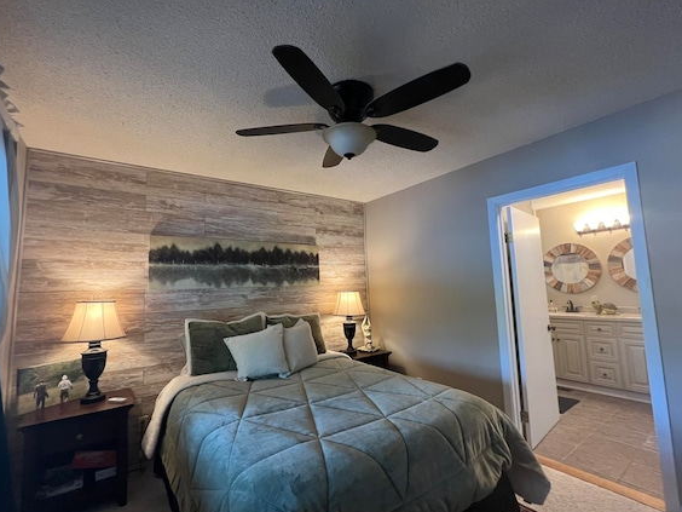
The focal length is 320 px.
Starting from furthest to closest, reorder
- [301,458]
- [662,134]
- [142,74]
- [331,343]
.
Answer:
[331,343] → [662,134] → [142,74] → [301,458]

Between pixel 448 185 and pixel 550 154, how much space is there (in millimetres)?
889

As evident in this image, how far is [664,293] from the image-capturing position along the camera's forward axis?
1951mm

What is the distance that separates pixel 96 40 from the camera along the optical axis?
4.49 ft

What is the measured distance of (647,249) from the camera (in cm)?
202

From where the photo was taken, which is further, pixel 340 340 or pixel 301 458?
pixel 340 340

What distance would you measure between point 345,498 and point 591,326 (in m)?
4.18

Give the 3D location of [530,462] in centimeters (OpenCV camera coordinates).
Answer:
(104, 114, 176)

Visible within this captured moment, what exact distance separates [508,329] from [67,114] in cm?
348

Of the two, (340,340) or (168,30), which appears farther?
(340,340)

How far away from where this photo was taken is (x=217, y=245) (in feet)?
9.80

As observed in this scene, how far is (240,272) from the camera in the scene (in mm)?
3078

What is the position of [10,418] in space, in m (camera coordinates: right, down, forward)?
(-2.22, 1.09, 2.06)

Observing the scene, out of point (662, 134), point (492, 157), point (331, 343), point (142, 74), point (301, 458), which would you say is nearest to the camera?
point (301, 458)

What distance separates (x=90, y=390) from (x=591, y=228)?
5726 mm

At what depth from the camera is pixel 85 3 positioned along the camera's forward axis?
119 cm

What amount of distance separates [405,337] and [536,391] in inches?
49.5

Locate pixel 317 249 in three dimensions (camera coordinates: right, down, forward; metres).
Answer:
(-0.28, -0.07, 3.66)

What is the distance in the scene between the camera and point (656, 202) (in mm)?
2002

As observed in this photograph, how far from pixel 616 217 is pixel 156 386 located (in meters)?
5.55

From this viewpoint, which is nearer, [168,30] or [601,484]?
[168,30]

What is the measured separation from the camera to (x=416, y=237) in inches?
136

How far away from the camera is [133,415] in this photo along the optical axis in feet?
8.17
